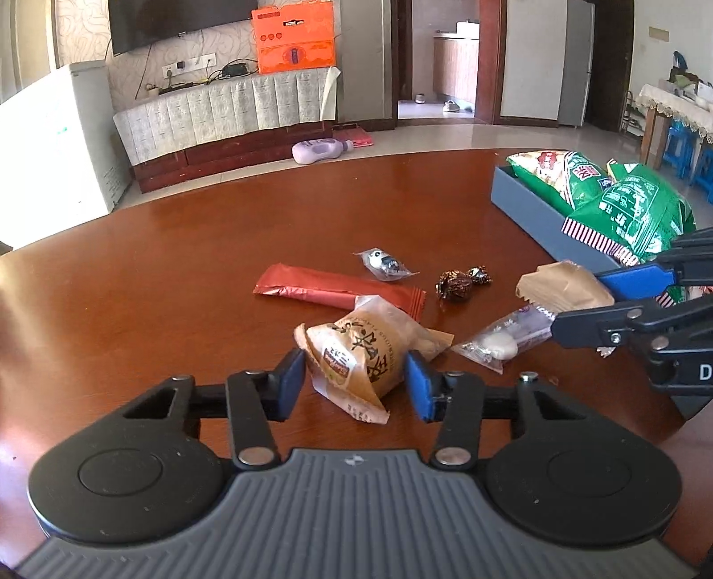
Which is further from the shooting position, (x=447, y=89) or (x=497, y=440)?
(x=447, y=89)

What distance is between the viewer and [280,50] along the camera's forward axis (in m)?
1.397

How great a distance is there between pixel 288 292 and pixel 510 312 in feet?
0.522

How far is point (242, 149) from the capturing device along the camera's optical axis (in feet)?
5.505

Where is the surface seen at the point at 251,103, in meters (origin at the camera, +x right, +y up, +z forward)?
(-0.554, 0.915, 1.515)

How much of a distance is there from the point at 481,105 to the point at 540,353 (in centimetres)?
298.4

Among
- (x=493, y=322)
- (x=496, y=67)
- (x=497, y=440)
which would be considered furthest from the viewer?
(x=496, y=67)

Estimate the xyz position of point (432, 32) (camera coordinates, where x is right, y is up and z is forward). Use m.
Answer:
(0.861, 2.756, 2.910)

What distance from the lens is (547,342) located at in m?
0.190

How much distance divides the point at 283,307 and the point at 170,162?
1.794 meters

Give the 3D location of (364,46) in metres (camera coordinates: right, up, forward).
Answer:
(0.059, 1.528, 1.813)

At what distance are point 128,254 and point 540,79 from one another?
10.909 ft

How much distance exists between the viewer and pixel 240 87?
56.41 inches

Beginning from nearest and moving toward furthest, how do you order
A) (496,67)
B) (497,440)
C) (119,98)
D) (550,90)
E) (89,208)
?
(497,440), (89,208), (119,98), (496,67), (550,90)

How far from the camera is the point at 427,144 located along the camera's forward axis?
1.952 metres

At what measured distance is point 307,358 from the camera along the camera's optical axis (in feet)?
0.475

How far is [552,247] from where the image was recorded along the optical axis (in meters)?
0.262

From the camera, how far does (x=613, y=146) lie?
2356 mm

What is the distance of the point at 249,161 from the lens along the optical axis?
1738 mm

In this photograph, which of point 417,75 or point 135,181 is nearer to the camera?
point 135,181

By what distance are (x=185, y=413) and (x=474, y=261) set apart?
239 mm

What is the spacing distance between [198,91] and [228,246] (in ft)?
5.215

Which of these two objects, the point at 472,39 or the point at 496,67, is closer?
the point at 496,67
